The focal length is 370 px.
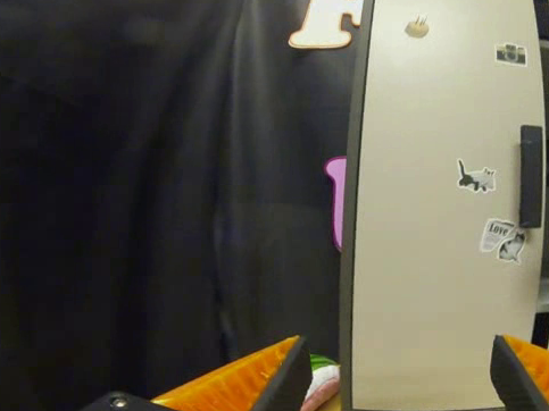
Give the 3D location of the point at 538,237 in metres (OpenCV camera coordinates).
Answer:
(0.329, 0.054, 0.372)

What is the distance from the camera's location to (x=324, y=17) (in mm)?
858

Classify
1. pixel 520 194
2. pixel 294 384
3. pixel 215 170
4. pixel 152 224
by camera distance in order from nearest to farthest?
pixel 294 384, pixel 520 194, pixel 152 224, pixel 215 170

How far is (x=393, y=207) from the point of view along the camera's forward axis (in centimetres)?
42.5

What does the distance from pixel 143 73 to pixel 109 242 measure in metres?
0.34

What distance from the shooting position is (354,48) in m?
0.84

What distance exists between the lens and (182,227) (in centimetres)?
83.5

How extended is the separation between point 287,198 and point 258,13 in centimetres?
61.5

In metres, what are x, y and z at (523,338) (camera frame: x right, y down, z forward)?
(0.318, 0.221, 0.380)

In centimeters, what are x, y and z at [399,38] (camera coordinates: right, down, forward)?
(15.3, -25.7, 41.9)

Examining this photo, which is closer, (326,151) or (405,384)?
(405,384)

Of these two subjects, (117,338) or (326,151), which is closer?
(117,338)

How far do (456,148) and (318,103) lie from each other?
53.2 cm

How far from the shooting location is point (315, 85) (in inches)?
34.51

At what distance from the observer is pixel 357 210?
0.44 metres

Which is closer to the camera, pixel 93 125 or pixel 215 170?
pixel 93 125

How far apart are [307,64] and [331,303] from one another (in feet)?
2.31

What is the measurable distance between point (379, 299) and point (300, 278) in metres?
0.49

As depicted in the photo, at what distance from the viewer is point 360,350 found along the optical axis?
17.37 inches

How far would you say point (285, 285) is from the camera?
3.041 ft

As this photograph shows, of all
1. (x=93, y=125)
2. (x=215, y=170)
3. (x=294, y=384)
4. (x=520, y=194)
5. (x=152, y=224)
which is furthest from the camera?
(x=215, y=170)

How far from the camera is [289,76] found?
89.8 centimetres

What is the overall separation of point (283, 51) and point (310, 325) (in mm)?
824
